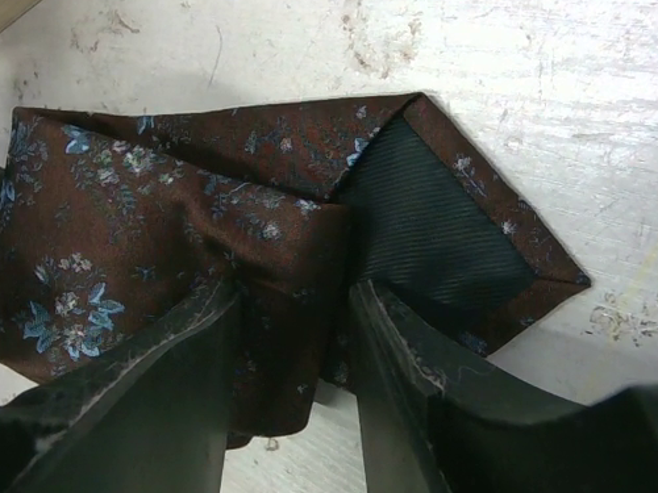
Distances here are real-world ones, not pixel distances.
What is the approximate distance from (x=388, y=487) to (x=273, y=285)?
57 millimetres

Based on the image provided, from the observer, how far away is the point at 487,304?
0.13 m

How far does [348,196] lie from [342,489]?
8.5 centimetres

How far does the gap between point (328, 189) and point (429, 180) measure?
27mm

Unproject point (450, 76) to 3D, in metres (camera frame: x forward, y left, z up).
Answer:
(0.135, -0.029, 0.040)

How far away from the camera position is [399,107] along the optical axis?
0.459 ft

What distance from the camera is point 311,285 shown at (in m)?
0.14

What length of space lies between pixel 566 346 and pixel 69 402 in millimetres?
102

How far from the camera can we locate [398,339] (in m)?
0.10

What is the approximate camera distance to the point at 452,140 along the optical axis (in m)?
0.13

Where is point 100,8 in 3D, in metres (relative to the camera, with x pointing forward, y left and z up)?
(0.205, 0.085, 0.089)

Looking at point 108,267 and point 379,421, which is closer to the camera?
point 379,421

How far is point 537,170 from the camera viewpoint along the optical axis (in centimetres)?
12.7

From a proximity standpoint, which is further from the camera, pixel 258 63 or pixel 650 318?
pixel 258 63

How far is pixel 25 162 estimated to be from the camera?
0.15 meters

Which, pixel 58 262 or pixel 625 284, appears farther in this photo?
pixel 58 262

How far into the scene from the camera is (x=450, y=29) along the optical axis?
0.438 ft

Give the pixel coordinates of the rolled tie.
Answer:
[149, 235]
